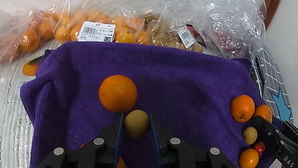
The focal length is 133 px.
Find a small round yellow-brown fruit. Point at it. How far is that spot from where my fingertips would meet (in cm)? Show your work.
Where the fingertips would meet: at (136, 116), depth: about 13.1 cm
Small round yellow-brown fruit: at (136, 123), depth: about 10.4 cm
Ahead = object depth - fingertip depth = 10.4 - 13.1 = -2.7 cm
Right of the fingertips: about 0.1 cm
Down from the fingertips: about -0.1 cm
Straight-line distance = sqrt(ahead^2 + right^2 + down^2) = sqrt((-2.7)^2 + 0.1^2 + (-0.1)^2) = 2.7 cm
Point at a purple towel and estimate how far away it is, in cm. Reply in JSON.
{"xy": [181, 84], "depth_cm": 18.6}
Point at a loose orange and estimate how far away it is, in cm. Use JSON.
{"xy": [118, 93], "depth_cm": 12.6}
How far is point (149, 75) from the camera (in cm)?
18.2
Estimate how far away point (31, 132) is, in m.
0.107
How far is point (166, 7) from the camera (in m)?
0.226
